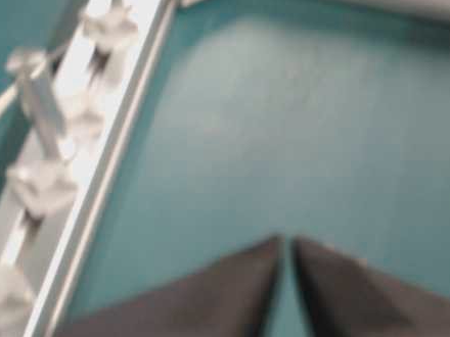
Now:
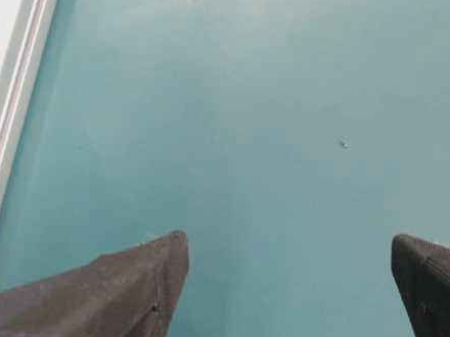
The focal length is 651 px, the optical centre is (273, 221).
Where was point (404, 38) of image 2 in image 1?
[430, 205]
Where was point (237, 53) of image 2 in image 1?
[281, 207]
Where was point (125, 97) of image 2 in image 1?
[178, 239]
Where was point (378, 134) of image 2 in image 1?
hidden
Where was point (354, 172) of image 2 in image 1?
hidden
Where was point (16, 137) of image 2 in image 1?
[79, 269]
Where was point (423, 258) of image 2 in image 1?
on the gripper
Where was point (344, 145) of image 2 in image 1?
hidden
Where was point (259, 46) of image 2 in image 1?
[301, 202]
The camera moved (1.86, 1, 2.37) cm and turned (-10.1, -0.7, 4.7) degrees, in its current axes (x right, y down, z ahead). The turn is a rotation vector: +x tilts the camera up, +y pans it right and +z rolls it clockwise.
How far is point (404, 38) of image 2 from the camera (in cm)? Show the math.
In image 1: (430, 205)
Lens distortion: small
Without the rotation = (430, 205) rotated by (10.1, 0.7, -4.7) degrees = (435, 75)
Shift in y = 75 - 38 = 37 px
Pixels from centre = 75 - 221 = -146 px
Depth = (focal length * move down - pixels from centre * move ahead) / shift = (651 * 1 - (-146) * 2.37) / 37 = (651 - (-346.02)) / 37 = 997.02 / 37 = 26.9 cm
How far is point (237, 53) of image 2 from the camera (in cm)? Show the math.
In image 1: (281, 207)
Lens distortion: small
Without the rotation = (281, 207) rotated by (10.1, 0.7, -4.7) degrees = (283, 90)
Shift in x = 283 - 237 = 46 px
Pixels from centre = 283 - 273 = 10 px
Depth = (focal length * move right - pixels from centre * move ahead) / shift = (651 * 1.86 - 10 * 2.37) / 46 = (1210.86 - 23.7) / 46 = 1187.16 / 46 = 25.8 cm
